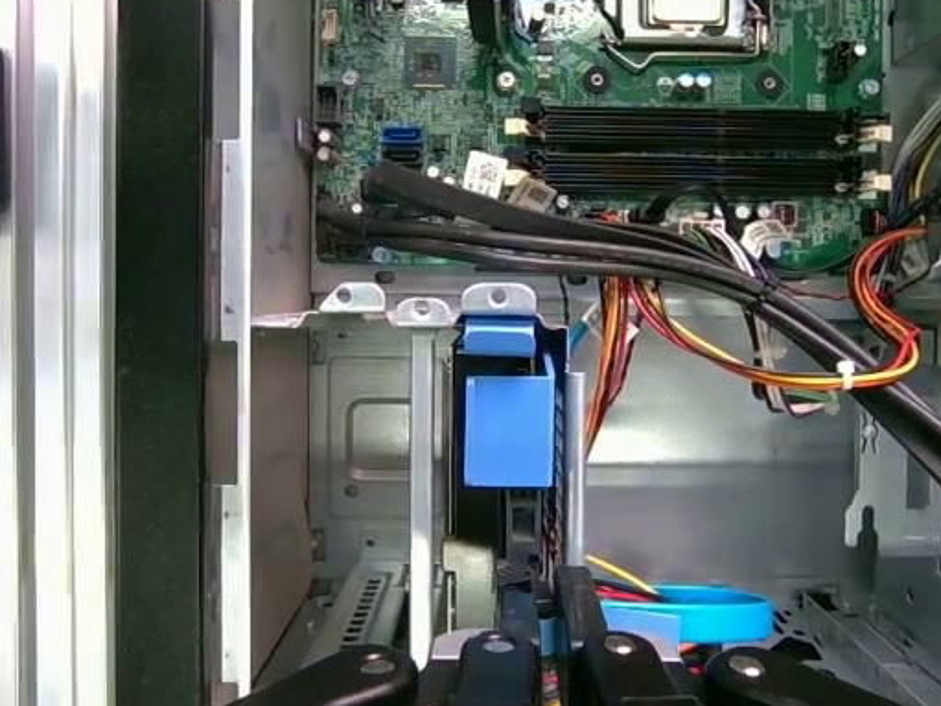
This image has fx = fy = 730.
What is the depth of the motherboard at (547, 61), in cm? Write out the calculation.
Actual size: about 24.3 cm
Edges: (317, 61), (881, 61)
Apparent size = 881 - 317 = 564 px
Depth = focal length * actual size / apparent size = 730 * 24.3 / 564 = 31.5 cm
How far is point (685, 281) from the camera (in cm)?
25.3
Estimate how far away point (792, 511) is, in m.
0.330
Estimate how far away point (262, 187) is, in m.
0.255
